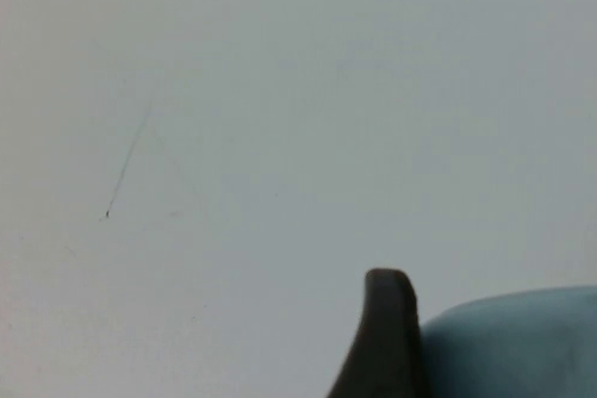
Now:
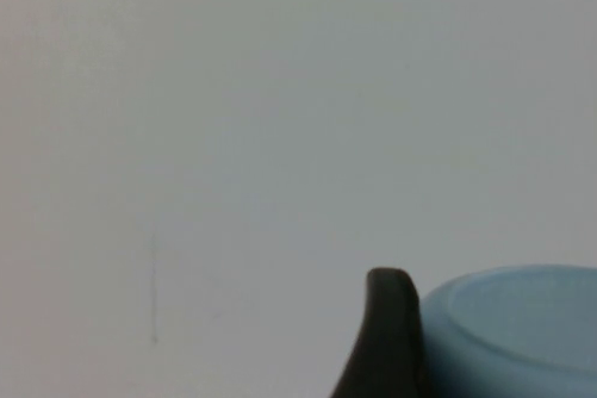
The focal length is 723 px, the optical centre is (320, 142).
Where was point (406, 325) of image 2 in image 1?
on the gripper
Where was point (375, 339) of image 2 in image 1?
on the gripper
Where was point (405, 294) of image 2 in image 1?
on the gripper
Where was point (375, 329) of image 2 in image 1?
on the gripper
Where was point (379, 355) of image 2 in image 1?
on the gripper
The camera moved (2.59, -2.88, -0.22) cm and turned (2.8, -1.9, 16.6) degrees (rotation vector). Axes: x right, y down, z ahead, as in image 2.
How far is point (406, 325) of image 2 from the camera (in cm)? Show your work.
Match in image 1: it moves with the camera, so can't triangulate
Depth by eye ~ 10.0 cm
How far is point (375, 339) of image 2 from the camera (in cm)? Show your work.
Match in image 1: it moves with the camera, so can't triangulate
Depth by eye ~ 9.8 cm
